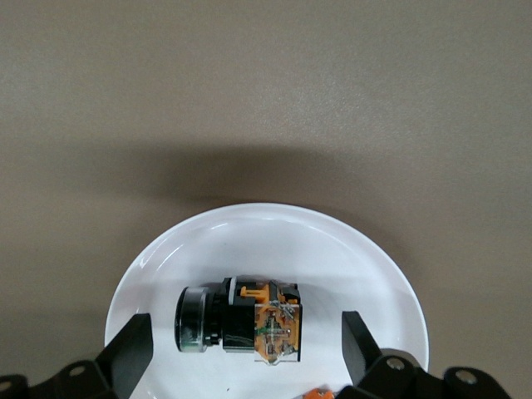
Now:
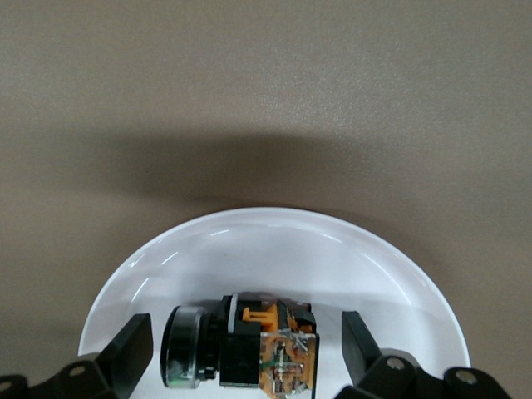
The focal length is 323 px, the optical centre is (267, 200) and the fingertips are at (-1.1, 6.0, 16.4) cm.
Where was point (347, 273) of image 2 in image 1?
[328, 258]
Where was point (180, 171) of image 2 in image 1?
[187, 176]
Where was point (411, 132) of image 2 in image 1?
[374, 140]
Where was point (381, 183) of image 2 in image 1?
[351, 182]
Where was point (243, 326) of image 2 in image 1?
[240, 300]
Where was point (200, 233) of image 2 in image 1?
[204, 227]
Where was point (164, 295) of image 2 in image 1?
[175, 278]
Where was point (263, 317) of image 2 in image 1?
[257, 294]
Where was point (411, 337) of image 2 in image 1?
[381, 311]
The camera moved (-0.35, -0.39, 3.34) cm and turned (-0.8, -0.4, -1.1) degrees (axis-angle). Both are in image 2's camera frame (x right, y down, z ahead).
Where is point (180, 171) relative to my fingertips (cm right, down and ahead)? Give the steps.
Match in image 1: (187, 176)
Lens distortion: small
With the camera's turn undone = (187, 176) rotated by (0.8, 0.4, 1.1) degrees = (190, 170)
Disparity in x = 190 - 180 = 10 px
Pixels from centre = 190 - 267 = -77 px
Depth = (focal length * move right - pixels from centre * move ahead) / disparity = (323 * (-0.35) - (-77) * 3.34) / 10 = (-113.05 - (-257.18)) / 10 = 144.13 / 10 = 14.4 cm
Right of the camera = (x - centre x) * depth / focal length = (180 - 267) * 14.4 / 323 = -3.9 cm
Down from the camera = (y - centre y) * depth / focal length = (171 - 200) * 14.4 / 323 = -1.3 cm
Offset = (right, down, depth) - fingertips = (-3.9, -1.3, 14.4) - (-1.1, 6.0, 16.4) = (-2.8, -7.3, -2.0) cm
Is that point where the fingertips would close? no
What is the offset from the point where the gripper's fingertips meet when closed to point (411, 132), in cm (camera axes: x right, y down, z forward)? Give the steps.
Match in image 1: (374, 140)
Lens distortion: small
With the camera's turn undone = (374, 140) rotated by (0.8, 0.4, 1.1) degrees = (378, 137)
Disparity in x = 378 - 411 = -33 px
Pixels from centre = 378 - 267 = 111 px
Depth = (focal length * move right - pixels from centre * move ahead) / disparity = (323 * (-0.35) - 111 * 3.34) / (-33) = (-113.05 - 370.74) / (-33) = -483.79 / (-33) = 14.7 cm
Right of the camera = (x - centre x) * depth / focal length = (411 - 267) * 14.7 / 323 = 6.6 cm
Down from the camera = (y - centre y) * depth / focal length = (132 - 200) * 14.7 / 323 = -3.1 cm
Offset = (right, down, depth) - fingertips = (6.6, -3.1, 14.7) - (-1.1, 6.0, 16.4) = (7.7, -9.1, -1.7) cm
Is that point where the fingertips would close? no
